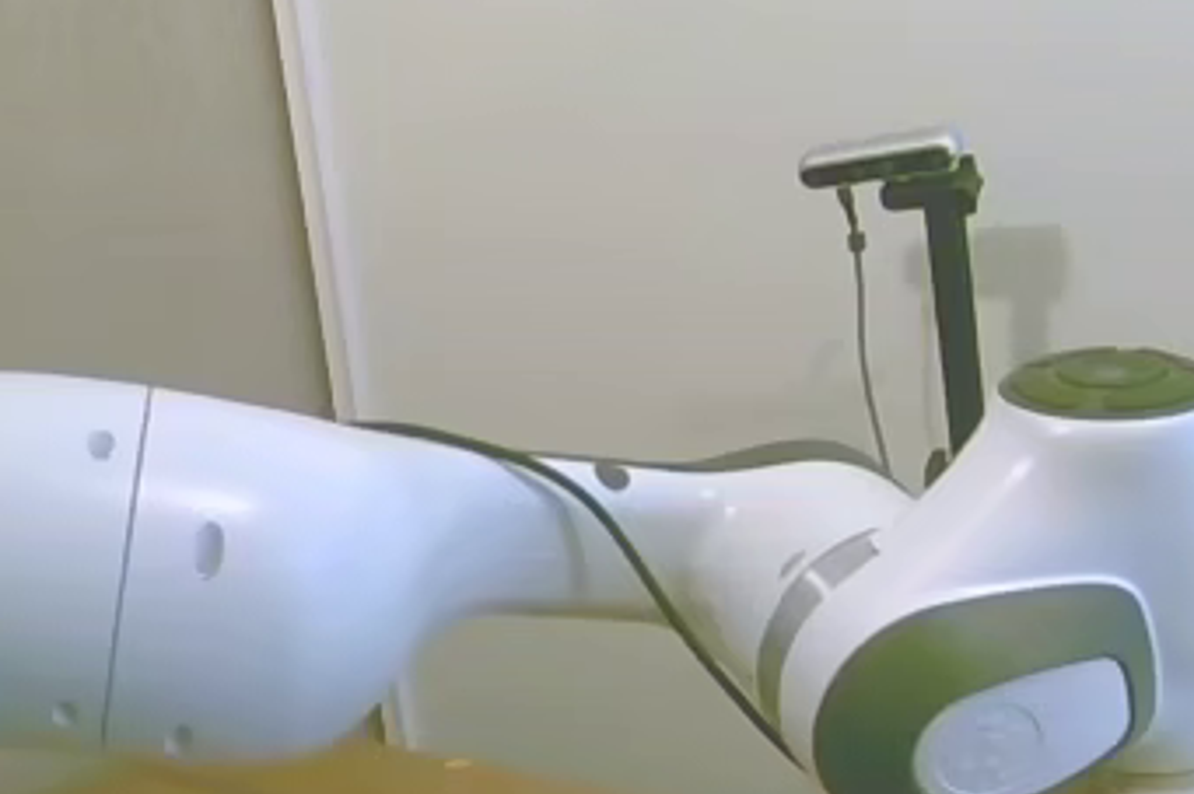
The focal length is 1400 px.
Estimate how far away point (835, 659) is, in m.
0.440
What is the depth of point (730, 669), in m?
0.522
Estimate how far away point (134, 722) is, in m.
0.377
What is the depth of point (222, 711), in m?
0.373
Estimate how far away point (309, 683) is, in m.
0.376
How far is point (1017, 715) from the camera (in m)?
0.425
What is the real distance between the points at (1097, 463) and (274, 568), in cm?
25.2
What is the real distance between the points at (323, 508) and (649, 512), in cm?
17.9
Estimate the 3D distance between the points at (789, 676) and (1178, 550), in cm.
12.3
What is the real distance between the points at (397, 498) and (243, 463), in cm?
4.7
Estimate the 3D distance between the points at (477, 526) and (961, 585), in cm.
15.6
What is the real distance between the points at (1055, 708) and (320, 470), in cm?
23.4
